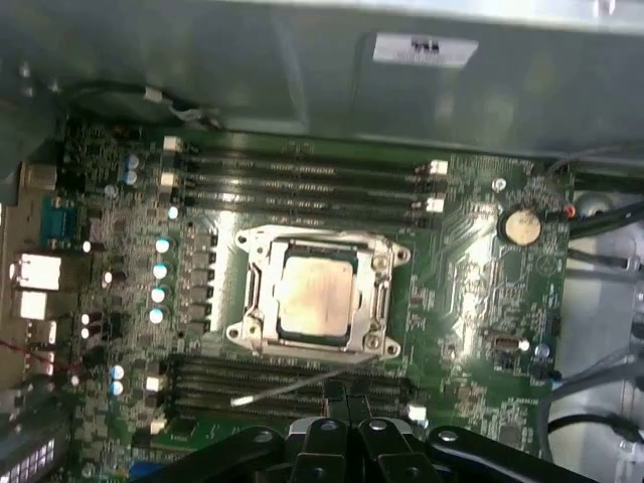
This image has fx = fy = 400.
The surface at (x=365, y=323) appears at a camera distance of 22.7 centimetres.
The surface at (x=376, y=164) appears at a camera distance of 23.1 centimetres.
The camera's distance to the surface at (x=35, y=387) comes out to 22.8 centimetres.
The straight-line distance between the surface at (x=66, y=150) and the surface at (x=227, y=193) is 9.9 centimetres.
